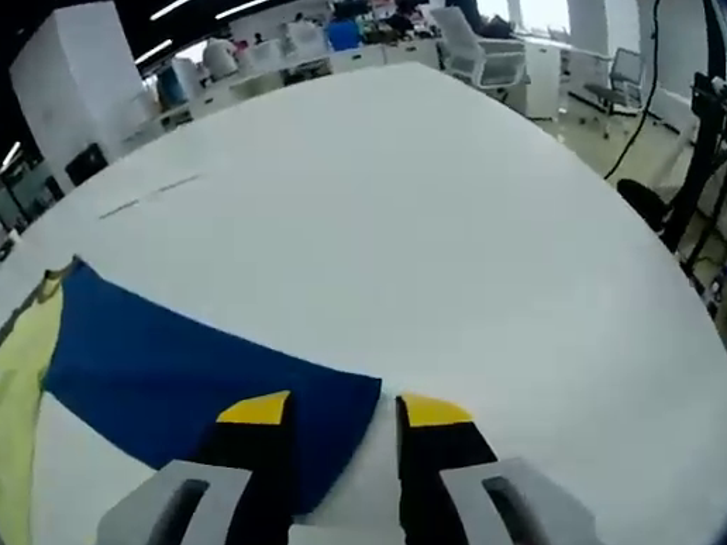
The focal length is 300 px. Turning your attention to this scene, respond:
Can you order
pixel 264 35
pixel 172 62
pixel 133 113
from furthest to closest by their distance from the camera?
pixel 264 35 > pixel 133 113 > pixel 172 62

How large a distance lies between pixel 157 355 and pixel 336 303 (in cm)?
12.8

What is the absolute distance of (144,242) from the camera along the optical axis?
0.921 feet

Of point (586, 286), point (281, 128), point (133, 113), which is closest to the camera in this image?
point (586, 286)

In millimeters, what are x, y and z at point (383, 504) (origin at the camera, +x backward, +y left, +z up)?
(-93, -10, -93)

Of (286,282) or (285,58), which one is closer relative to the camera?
(286,282)

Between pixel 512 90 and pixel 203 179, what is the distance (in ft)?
8.841

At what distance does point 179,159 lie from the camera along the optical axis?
1.603ft

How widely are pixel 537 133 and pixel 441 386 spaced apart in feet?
1.048

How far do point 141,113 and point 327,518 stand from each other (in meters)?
2.918

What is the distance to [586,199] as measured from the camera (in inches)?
7.56

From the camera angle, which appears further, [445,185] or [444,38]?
[444,38]

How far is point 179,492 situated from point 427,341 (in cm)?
12.4

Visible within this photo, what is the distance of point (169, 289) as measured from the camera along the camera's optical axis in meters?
0.211

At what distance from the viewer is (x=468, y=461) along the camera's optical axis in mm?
65

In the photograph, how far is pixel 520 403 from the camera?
0.110 metres

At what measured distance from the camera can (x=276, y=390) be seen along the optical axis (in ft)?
0.443

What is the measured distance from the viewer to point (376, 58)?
1732 mm

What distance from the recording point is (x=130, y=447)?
0.114 m

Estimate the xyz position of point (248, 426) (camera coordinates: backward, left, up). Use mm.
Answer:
(-78, 34, -47)

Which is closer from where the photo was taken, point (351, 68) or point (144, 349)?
point (144, 349)

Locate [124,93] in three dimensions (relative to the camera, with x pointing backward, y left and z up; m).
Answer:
(-1.924, 2.457, 1.872)

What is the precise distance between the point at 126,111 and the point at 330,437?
3.029m
